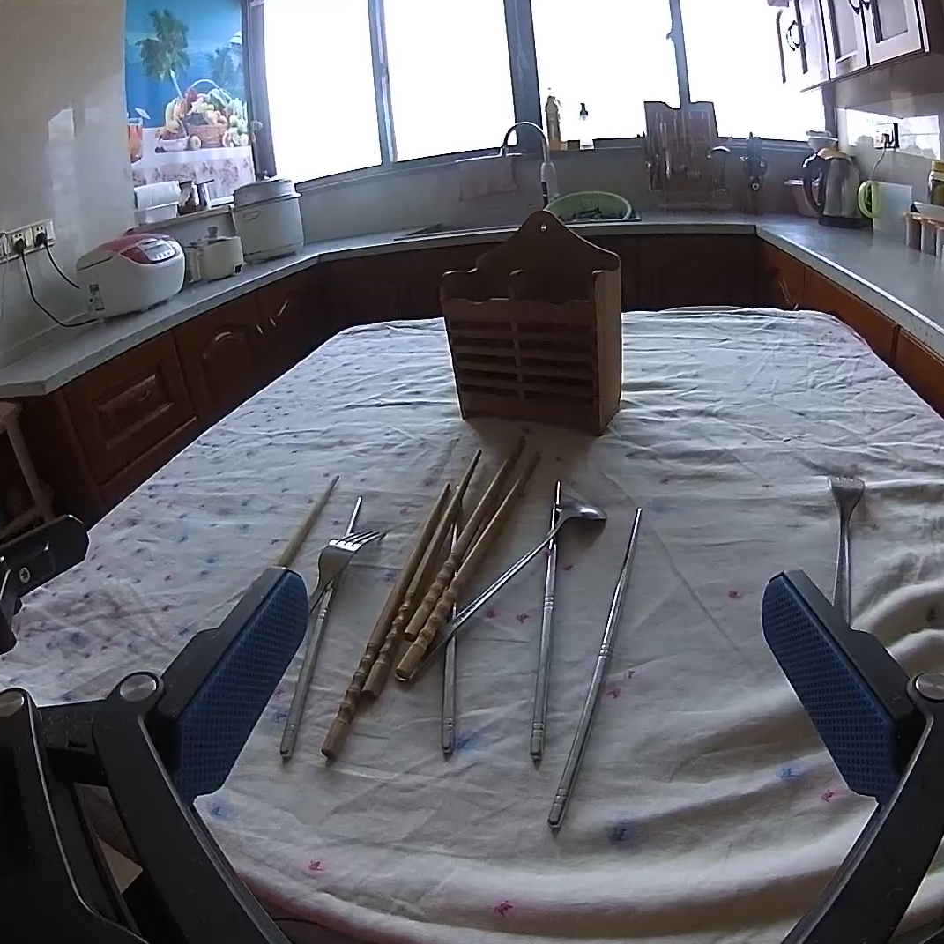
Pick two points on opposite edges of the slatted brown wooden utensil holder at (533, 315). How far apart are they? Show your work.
Physical size ≈ 19.0 cm
Opposite edges: (531, 216), (531, 419)
Apparent size = 419 - 216 = 203 px
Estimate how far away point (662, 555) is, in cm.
31.7
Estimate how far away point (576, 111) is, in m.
1.925
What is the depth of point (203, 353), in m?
1.214
